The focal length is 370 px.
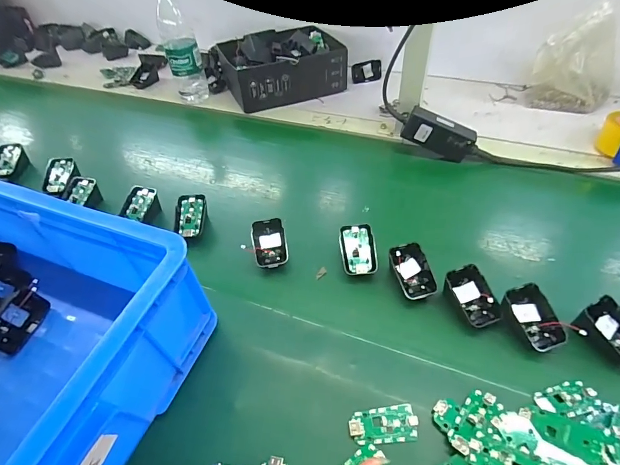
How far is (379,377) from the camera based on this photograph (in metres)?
0.393

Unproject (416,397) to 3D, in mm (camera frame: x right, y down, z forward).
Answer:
(109, 168, 381)

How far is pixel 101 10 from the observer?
1.110 meters

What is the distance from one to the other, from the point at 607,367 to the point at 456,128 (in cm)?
38.9

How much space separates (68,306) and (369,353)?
1.245ft

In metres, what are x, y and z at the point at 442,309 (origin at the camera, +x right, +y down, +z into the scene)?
(0.160, 0.094, 0.451)

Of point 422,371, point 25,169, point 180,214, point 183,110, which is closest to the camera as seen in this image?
point 422,371

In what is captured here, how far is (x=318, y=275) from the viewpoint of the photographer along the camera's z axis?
49.3 centimetres

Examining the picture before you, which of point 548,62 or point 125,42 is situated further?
point 125,42

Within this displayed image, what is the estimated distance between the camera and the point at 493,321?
418 mm

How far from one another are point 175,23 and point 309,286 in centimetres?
60.0

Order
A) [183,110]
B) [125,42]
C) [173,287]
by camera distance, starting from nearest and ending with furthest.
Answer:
[173,287], [183,110], [125,42]

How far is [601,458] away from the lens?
0.315m

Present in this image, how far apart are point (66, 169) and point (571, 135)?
90.2cm

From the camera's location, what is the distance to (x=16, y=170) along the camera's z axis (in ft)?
2.269

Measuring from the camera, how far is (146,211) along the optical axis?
572 millimetres

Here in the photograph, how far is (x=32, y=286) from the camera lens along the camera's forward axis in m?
0.462

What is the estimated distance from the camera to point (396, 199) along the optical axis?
0.991 metres

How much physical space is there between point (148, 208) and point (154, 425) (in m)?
0.318

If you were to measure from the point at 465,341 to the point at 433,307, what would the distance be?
0.052 m

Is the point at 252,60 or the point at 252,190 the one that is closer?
the point at 252,190

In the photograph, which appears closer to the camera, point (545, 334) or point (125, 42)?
point (545, 334)

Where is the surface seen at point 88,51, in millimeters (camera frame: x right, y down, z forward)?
(-664, -543, 1116)
